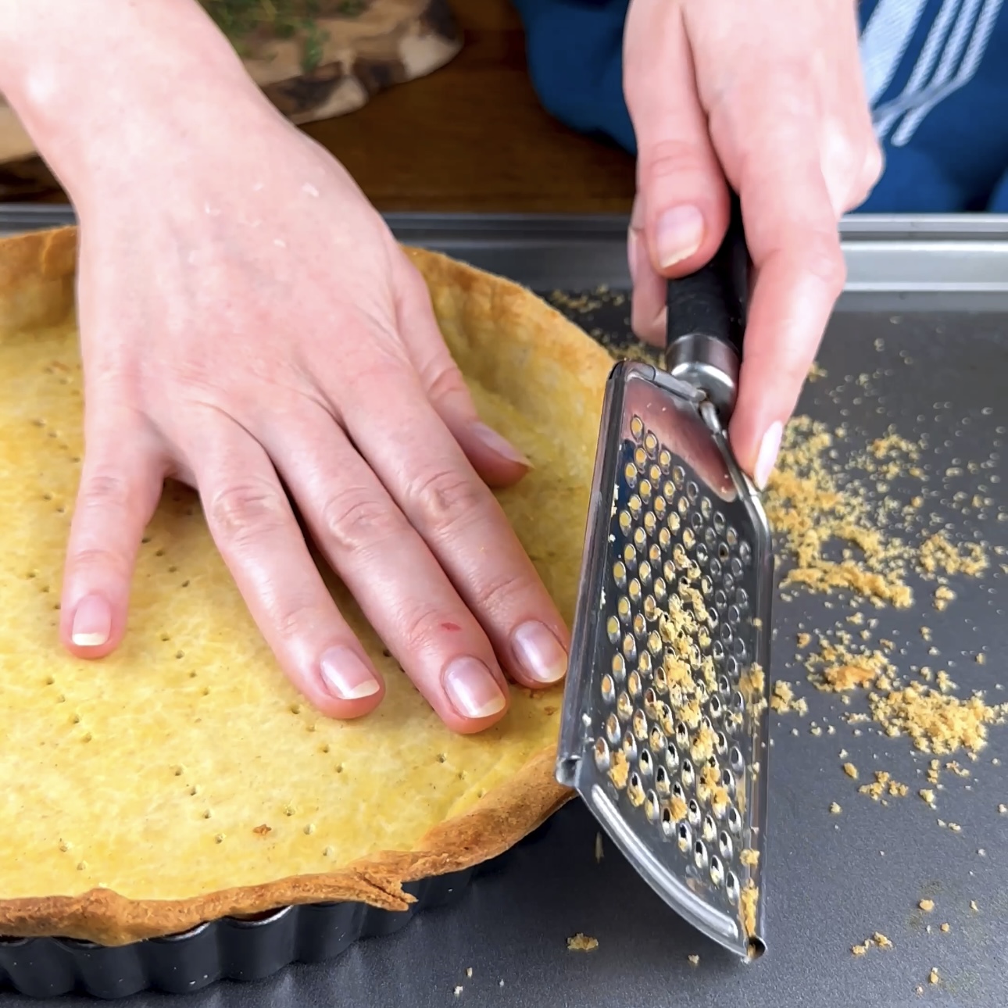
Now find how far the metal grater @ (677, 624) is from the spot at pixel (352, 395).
122 millimetres
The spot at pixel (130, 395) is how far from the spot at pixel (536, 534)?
122 millimetres
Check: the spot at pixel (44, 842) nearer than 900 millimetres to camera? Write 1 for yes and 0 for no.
1
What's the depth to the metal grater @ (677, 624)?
390 millimetres
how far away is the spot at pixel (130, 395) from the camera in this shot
440 millimetres
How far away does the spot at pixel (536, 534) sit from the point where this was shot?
459 millimetres
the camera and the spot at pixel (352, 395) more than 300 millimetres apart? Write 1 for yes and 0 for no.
1
